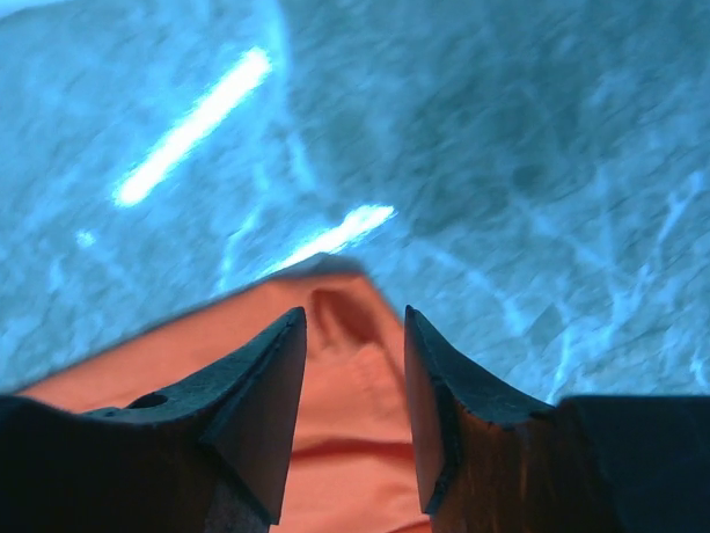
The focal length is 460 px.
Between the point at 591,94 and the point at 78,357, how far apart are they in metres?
0.246

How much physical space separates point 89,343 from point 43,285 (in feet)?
0.114

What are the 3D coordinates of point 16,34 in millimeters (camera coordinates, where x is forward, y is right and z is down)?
(145, -106, -73)

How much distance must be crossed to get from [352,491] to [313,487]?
23mm

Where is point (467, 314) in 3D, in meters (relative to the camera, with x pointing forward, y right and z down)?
(0.187, 0.046, 0.020)

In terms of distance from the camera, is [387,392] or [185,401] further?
[387,392]

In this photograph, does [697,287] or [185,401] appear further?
[697,287]

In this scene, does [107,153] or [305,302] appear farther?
[305,302]

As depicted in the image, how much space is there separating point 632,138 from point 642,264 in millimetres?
51

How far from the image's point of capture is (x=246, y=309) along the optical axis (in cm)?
19.7

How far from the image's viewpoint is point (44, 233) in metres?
0.187

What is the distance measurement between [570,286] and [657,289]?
0.109 feet

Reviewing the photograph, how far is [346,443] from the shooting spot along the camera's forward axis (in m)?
0.228

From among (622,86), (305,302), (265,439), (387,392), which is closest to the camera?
(265,439)

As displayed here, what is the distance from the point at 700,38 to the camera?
0.125 m

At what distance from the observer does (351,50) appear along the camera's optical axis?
0.137 m

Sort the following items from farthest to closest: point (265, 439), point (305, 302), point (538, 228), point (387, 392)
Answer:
point (387, 392) → point (305, 302) → point (538, 228) → point (265, 439)

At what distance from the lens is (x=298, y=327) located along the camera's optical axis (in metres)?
0.135

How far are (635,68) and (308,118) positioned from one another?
3.97 inches

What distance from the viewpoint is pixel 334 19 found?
0.133 meters

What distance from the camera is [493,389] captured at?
3.20 inches

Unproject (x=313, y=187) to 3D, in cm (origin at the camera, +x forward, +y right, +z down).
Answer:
(16.3, -1.5, -2.8)

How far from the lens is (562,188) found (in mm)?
153
